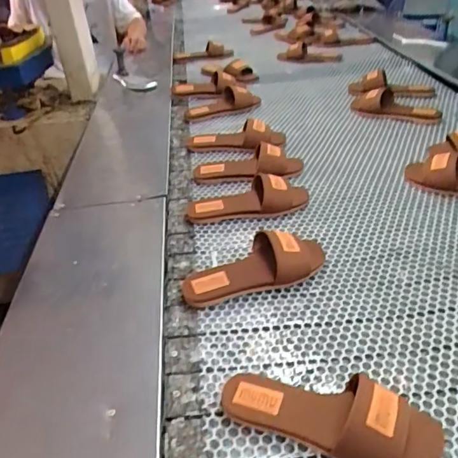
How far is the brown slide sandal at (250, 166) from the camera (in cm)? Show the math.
Edge pixels: (193, 169), (302, 161)
True size ≈ 25.0 cm
Size in pixels = √((302 − 193)² + (169 − 161)²) = 109 px
Focal length ≈ 470 px
Distance from the camera = focal length × true size ÷ size in pixels = 470 × 25.0 ÷ 109 = 107.8 cm
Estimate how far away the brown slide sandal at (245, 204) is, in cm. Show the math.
Edge pixels: (187, 204), (308, 192)
True size ≈ 24.7 cm
Size in pixels = √((308 − 187)² + (204 − 192)²) = 122 px
Distance from the camera = focal length × true size ÷ size in pixels = 470 × 24.7 ÷ 122 = 95.2 cm
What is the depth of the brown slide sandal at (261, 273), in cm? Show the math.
Edge pixels: (181, 285), (323, 249)
True size ≈ 23.8 cm
Size in pixels = √((323 − 181)² + (285 − 249)²) = 146 px
Distance from the camera = focal length × true size ÷ size in pixels = 470 × 23.8 ÷ 146 = 76.6 cm
